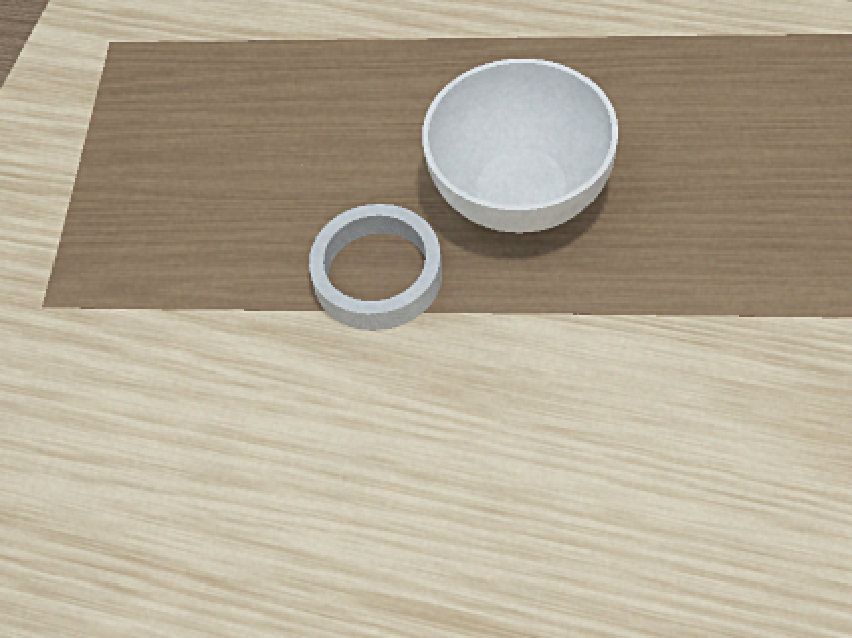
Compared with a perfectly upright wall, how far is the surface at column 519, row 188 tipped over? about 90°
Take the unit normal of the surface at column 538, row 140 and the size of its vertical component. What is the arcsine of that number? about 50°
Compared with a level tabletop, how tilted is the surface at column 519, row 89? about 73°
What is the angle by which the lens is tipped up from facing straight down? about 32°
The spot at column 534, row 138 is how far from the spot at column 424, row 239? about 13 cm
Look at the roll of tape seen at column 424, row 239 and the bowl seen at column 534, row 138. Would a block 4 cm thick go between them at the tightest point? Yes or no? no
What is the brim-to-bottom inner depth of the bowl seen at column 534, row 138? about 7 cm
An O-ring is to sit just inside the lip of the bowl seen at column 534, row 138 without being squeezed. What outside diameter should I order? about 13 cm
